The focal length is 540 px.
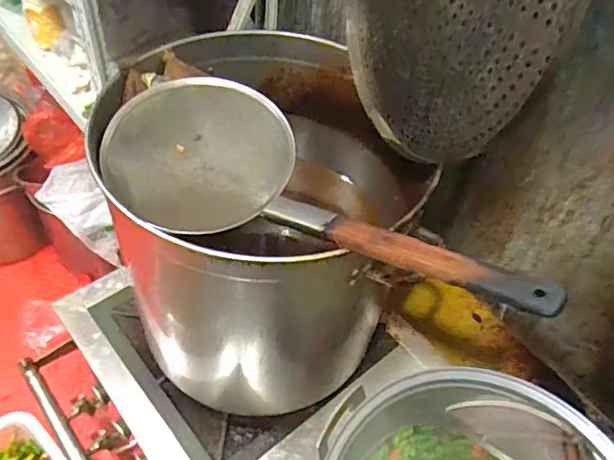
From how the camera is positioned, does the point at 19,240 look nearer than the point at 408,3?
No

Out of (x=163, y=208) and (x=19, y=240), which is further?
(x=19, y=240)

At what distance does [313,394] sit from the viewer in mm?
1012

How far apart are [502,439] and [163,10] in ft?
3.865

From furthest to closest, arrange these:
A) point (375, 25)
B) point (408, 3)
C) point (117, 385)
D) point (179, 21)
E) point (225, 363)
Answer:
point (179, 21), point (117, 385), point (225, 363), point (375, 25), point (408, 3)

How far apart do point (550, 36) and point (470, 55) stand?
11.8cm

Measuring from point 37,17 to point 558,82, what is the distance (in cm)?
109.5

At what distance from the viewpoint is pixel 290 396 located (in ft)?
3.301

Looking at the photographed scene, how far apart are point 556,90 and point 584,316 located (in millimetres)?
379

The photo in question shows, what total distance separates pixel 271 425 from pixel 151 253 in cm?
43.7

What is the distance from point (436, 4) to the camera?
0.679 metres

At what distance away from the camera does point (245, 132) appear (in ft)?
2.679

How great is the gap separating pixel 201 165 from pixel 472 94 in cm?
39.8

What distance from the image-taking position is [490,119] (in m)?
0.631

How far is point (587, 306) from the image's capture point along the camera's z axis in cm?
86.9

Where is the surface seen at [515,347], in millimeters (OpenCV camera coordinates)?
(396, 224, 1020)

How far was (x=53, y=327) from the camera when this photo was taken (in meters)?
1.462

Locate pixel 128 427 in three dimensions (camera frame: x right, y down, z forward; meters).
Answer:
(-0.350, 0.387, 1.053)

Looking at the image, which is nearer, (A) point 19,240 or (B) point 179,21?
(B) point 179,21

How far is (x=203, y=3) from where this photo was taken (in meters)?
1.275

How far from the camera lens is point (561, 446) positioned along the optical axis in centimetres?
67.1

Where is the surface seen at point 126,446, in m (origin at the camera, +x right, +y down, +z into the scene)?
(-0.352, 0.422, 1.048)

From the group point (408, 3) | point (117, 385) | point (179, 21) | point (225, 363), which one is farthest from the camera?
point (179, 21)
